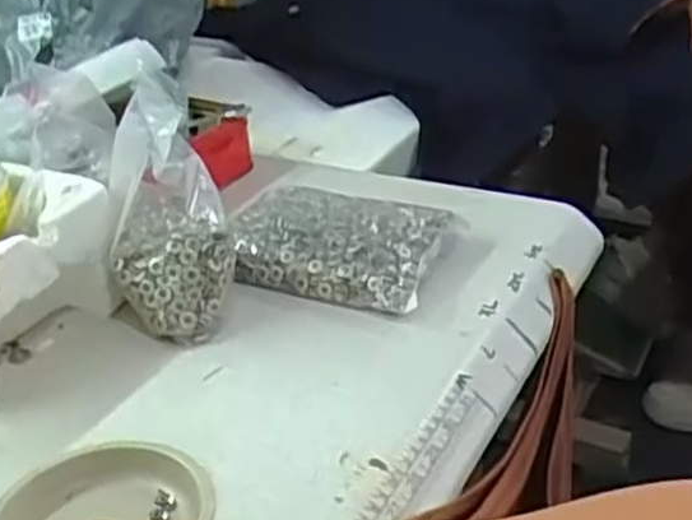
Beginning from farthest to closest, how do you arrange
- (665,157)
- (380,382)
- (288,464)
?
(665,157)
(380,382)
(288,464)

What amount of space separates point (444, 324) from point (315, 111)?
45.0cm

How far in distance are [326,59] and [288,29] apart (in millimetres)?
82

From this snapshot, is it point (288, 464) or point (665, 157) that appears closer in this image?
point (288, 464)

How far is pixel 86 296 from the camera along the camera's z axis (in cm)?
69.1

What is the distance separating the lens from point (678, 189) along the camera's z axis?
106.0cm

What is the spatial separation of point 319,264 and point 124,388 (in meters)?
0.164

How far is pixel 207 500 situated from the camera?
19.71 inches

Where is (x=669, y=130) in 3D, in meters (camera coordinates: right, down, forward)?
(0.341, -0.136, 0.952)

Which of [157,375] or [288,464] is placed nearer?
[288,464]

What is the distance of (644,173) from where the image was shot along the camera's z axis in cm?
99.7

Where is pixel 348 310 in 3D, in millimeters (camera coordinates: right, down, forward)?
(2, 35, 635)

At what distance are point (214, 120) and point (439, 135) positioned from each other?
0.295 metres

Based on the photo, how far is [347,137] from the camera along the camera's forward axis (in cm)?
100.0

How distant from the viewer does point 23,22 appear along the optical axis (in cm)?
103.0

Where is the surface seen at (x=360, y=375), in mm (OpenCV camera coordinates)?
(9, 74, 577)

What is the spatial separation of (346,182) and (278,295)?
0.662 feet

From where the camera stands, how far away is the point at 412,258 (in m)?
0.655

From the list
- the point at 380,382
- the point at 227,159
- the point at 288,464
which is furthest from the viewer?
the point at 227,159

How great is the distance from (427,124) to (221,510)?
623mm

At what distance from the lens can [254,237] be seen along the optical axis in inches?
27.51

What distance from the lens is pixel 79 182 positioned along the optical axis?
2.091ft

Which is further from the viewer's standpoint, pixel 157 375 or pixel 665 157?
pixel 665 157
